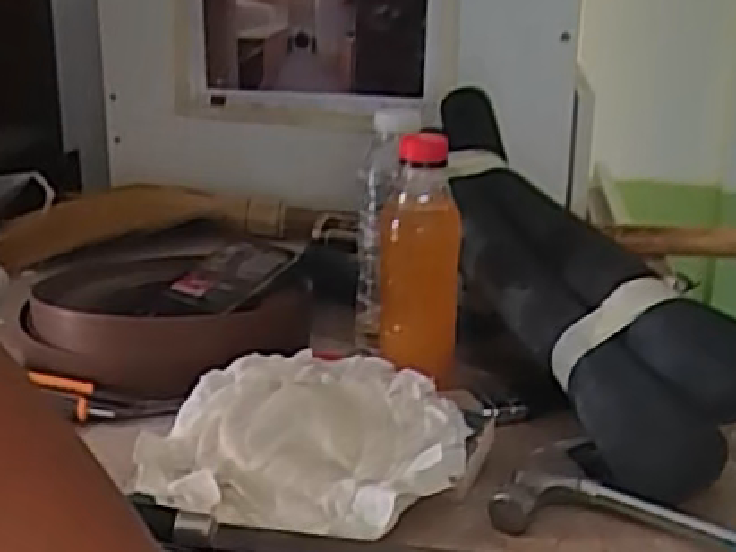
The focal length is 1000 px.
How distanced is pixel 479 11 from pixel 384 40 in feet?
0.389

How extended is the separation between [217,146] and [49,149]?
0.386 metres

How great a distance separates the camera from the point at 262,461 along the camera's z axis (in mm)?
563

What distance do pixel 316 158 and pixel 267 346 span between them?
526mm

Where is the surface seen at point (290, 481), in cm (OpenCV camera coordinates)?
(-4.3, 11.4, 55.5)

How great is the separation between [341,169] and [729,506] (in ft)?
2.224

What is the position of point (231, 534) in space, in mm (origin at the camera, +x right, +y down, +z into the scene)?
(-70, 133, 514)

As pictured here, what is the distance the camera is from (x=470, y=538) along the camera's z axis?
0.525 metres

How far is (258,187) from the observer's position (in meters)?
1.195

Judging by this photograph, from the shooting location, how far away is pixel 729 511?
560mm

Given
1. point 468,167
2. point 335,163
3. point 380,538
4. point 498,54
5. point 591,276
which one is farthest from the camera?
point 335,163

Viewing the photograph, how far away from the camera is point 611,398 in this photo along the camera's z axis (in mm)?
561

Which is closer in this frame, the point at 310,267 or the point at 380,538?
the point at 380,538

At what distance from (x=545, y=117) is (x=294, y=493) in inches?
23.99

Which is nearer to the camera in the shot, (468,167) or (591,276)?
(591,276)

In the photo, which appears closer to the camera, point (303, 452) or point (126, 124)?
point (303, 452)

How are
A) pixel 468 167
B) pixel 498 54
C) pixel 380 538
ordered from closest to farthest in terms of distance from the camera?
pixel 380 538, pixel 468 167, pixel 498 54

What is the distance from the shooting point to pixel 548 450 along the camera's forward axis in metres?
0.581

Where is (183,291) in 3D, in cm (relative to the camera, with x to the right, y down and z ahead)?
(-14.8, 1.2, 80.0)

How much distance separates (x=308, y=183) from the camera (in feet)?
3.862

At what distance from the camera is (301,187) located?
3.879ft

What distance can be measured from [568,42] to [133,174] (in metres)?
0.539

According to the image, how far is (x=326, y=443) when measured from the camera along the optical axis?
0.570m
